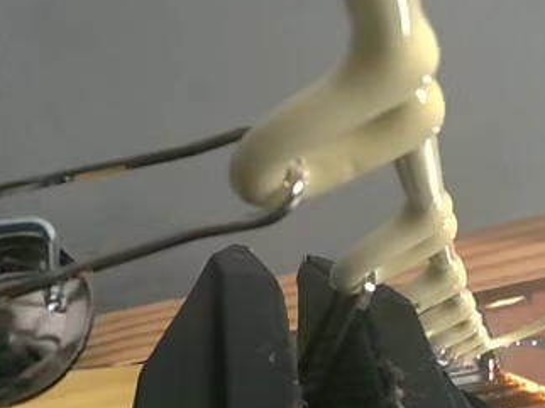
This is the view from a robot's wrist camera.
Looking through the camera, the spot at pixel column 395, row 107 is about 7.5 centimeters away.
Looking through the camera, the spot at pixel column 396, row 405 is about 6.5 centimeters away.
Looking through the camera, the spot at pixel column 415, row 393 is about 6.7 centimeters away.
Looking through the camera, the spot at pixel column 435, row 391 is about 6.8 centimeters away.
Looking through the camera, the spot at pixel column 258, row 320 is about 7.1 centimeters away.
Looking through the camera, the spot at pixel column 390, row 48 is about 7.3 centimeters away.
